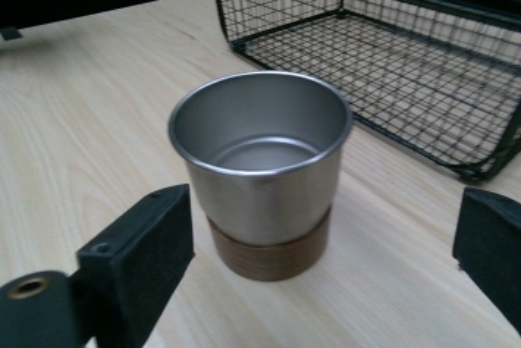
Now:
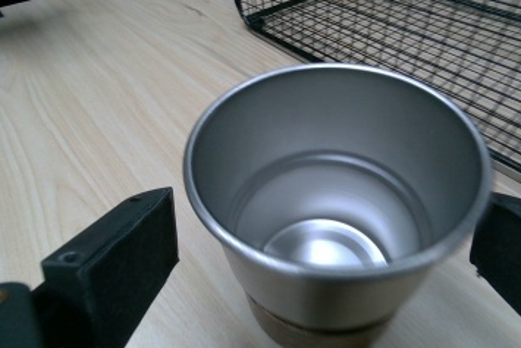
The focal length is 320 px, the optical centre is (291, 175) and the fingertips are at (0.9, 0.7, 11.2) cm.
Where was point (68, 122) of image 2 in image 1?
[78, 121]
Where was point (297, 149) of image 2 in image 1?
[250, 132]
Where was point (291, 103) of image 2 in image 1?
[244, 98]
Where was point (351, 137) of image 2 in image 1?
[287, 123]
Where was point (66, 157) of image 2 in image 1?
[78, 148]
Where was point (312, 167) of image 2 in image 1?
[262, 146]
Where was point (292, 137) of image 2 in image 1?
[247, 123]
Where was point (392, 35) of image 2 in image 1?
[347, 60]
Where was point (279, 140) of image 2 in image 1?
[238, 125]
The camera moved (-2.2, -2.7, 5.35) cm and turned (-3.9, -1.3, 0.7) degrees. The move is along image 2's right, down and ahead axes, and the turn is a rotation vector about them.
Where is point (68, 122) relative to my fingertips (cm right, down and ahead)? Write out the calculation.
In image 1: (78, 121)
Lens distortion: small
Corrected for the turn = (78, 121) rotated by (3.9, 1.3, -0.7) degrees = (85, 102)
Shift in y = 102 - 122 = -20 px
Pixels from centre = 102 - 175 = -73 px
Depth = (focal length · move down - pixels from centre · move ahead) / shift = (320 · (-2.7) - (-73) · 5.35) / (-20) = (-864 - (-390.55)) / (-20) = -473.45 / (-20) = 23.7 cm
Right of the camera ≈ -16.7 cm
Down from the camera ≈ -4.0 cm
Offset = (right, down, depth) - fingertips = (-16.7, -4.0, 23.7) - (0.9, 0.7, 11.2) = (-17.6, -4.7, 12.5) cm
Between the fingers? no
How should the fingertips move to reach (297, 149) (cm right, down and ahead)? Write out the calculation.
In image 1: (250, 132)
Lens distortion: small
Corrected for the turn = (250, 132) rotated by (3.9, 1.3, -0.7) degrees = (256, 110)
Shift in x = 256 - 297 = -41 px
Pixels from centre = 256 - 291 = -35 px
Depth = (focal length · move right - pixels from centre · move ahead) / shift = (320 · (-2.2) - (-35) · 5.35) / (-41) = (-704 - (-187.25)) / (-41) = -516.75 / (-41) = 12.6 cm
Right of the camera = (x - centre x) · depth / focal length = (297 - 291) · 12.6 / 320 = 0.2 cm
Down from the camera = (y - centre y) · depth / focal length = (149 - 175) · 12.6 / 320 = -1.0 cm
Offset = (right, down, depth) - fingertips = (0.2, -1.0, 12.6) - (0.9, 0.7, 11.2) = (-0.7, -1.7, 1.4) cm
Between the fingers? no
